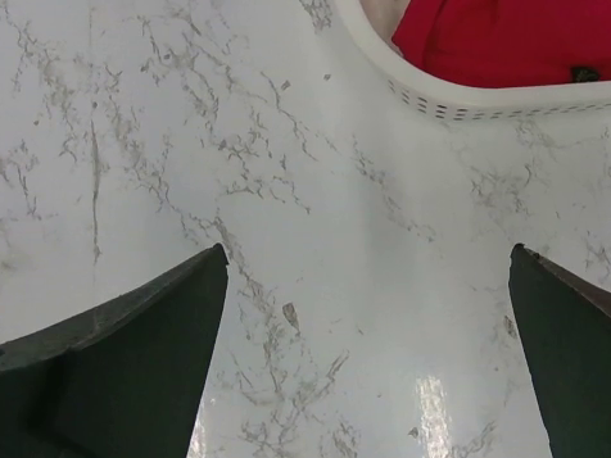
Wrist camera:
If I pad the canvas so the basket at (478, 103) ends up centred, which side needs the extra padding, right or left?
right
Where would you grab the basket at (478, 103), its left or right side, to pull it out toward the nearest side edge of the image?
right
